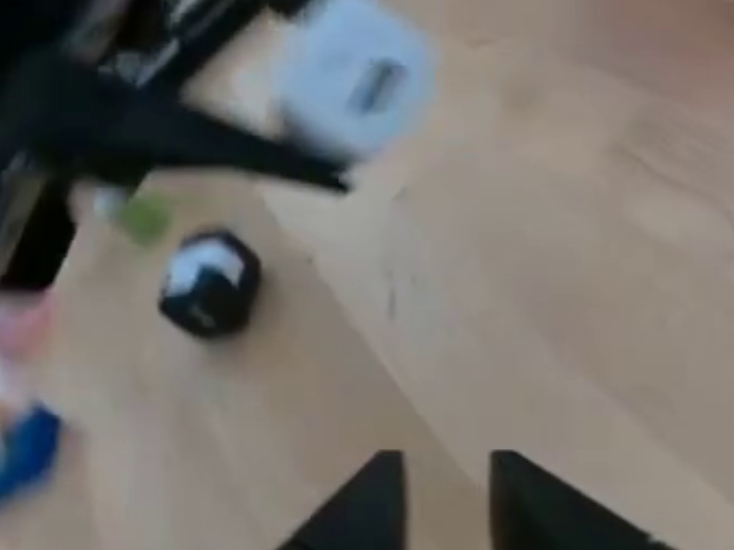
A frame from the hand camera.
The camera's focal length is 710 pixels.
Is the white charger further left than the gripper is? yes
